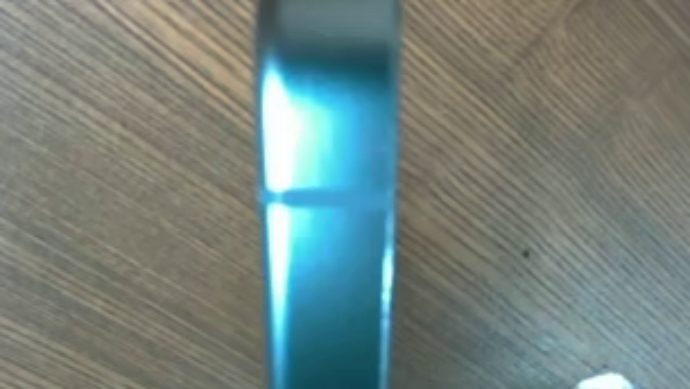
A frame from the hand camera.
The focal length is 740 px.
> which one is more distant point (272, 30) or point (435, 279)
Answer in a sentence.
When point (272, 30) and point (435, 279) are compared by camera distance, the farther is point (435, 279).
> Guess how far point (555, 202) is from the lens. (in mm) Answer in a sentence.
In camera coordinates, point (555, 202) has a depth of 238 millimeters.
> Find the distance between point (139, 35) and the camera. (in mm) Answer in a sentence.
Point (139, 35) has a depth from the camera of 198 millimeters.
